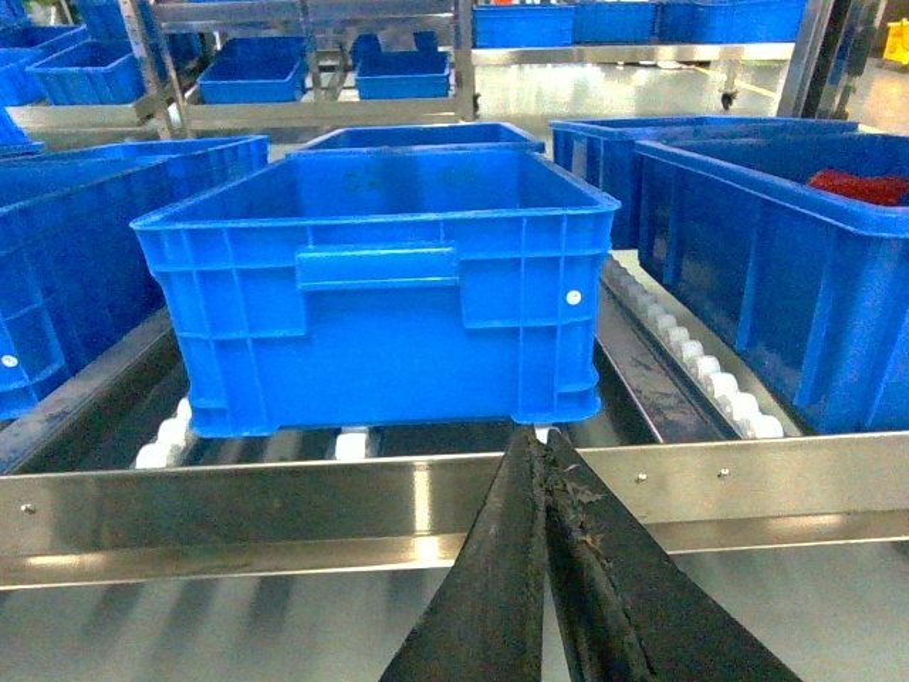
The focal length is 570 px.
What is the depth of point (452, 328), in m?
0.400
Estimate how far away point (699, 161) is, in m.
0.584
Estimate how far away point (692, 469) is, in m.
0.381
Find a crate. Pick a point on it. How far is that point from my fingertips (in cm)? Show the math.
Where the fingertips would meet: at (512, 482), depth ≈ 10.1 cm
Crate: at (348, 287), depth ≈ 36.7 cm
Ahead = object depth - fingertip depth = 36.7 - 10.1 = 26.6 cm
Right of the fingertips ≈ -8.2 cm
Down from the fingertips ≈ -6.6 cm
Straight-line distance = √(ahead² + right² + down²) = √(26.6² + (-8.2)² + (-6.6)²) = 28.6 cm
